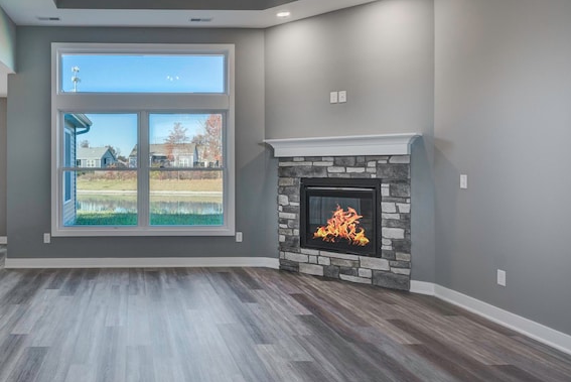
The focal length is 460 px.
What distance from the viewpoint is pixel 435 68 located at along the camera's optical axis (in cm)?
441

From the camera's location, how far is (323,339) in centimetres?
323

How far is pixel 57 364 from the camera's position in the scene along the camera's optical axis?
2.75 metres

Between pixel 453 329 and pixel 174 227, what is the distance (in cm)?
346

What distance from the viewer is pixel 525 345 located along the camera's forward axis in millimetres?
3183

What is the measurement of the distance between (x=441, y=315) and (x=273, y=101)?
3062 millimetres

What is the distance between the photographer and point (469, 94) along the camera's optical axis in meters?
3.97

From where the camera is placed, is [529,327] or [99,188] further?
[99,188]

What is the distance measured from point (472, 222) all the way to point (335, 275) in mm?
1654

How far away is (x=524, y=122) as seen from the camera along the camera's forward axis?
341cm

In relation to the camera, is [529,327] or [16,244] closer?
[529,327]

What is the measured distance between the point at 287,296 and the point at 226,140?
7.36ft

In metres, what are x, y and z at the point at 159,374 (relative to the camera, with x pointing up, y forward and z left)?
(-1.05, 2.63, 0.72)

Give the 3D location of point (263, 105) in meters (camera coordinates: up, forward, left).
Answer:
(1.05, 5.62, 0.27)

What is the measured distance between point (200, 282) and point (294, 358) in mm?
2156

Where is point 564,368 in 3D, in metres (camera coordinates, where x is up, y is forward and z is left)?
(-1.05, 2.79, -1.66)

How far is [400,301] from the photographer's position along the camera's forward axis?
4.22 metres

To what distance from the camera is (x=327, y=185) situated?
16.9ft

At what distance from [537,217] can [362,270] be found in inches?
77.3

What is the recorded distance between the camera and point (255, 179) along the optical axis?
5.67 meters
